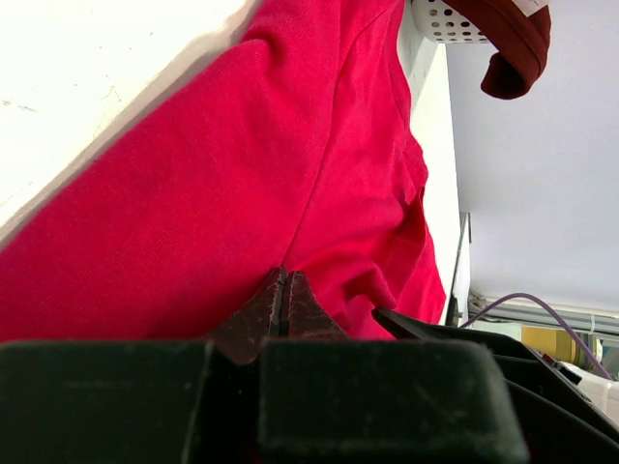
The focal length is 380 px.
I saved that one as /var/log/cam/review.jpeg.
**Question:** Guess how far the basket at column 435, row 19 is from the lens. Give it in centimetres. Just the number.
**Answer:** 30.9

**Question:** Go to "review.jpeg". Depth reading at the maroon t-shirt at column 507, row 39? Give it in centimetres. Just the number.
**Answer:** 26.6

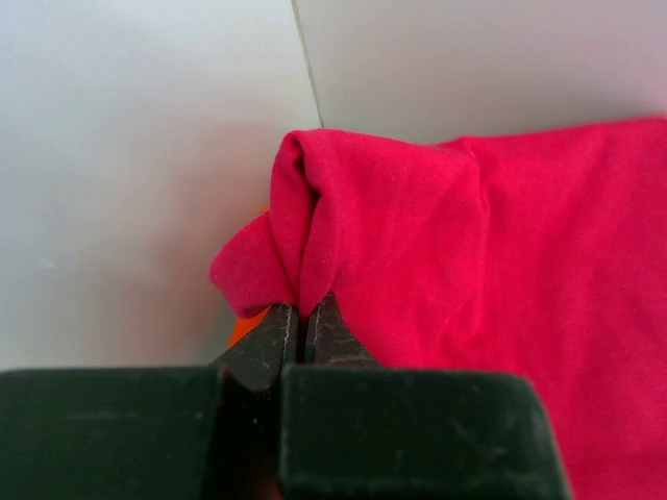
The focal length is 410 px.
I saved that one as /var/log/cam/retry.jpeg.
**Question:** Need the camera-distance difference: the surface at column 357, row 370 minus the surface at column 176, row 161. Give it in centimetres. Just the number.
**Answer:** -14.1

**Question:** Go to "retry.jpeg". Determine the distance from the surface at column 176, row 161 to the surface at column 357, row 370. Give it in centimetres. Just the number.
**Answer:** 16.4

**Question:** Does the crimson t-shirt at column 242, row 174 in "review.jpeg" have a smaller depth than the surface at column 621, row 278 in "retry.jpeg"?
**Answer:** Yes

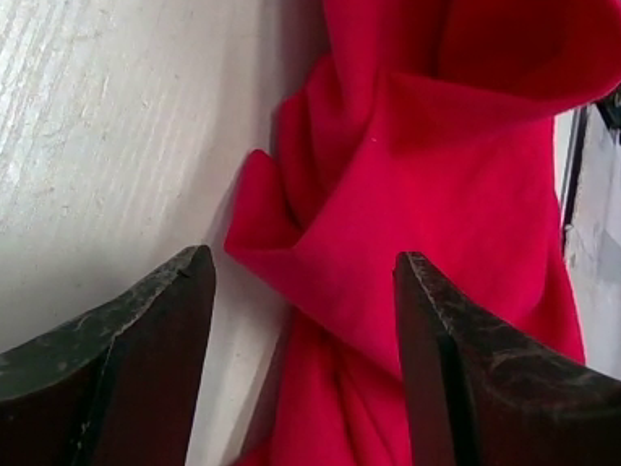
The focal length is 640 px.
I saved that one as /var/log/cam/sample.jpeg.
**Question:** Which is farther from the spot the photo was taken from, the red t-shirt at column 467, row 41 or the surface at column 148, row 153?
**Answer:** red t-shirt at column 467, row 41

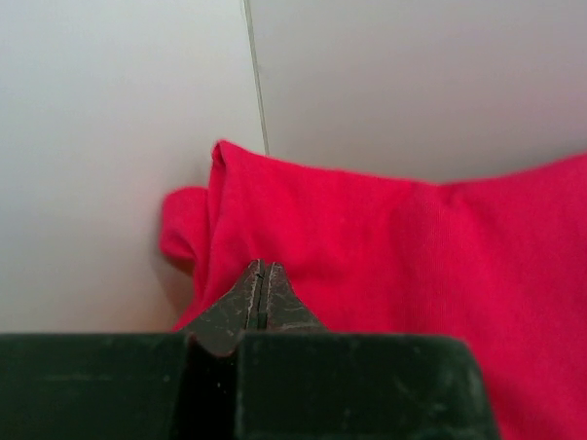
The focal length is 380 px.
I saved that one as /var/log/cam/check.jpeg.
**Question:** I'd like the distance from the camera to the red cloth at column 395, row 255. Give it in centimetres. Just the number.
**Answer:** 16.6

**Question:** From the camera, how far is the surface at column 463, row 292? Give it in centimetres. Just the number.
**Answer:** 14.8

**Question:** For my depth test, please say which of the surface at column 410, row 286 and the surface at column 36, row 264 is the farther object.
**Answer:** surface at column 410, row 286

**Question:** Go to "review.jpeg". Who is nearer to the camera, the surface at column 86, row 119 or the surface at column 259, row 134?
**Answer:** surface at column 86, row 119

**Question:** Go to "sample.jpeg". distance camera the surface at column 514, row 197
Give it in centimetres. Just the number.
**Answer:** 21.9

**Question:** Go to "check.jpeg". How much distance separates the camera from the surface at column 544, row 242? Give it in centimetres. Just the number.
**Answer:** 16.0

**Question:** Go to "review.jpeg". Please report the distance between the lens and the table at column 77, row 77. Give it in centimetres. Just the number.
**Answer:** 7.8

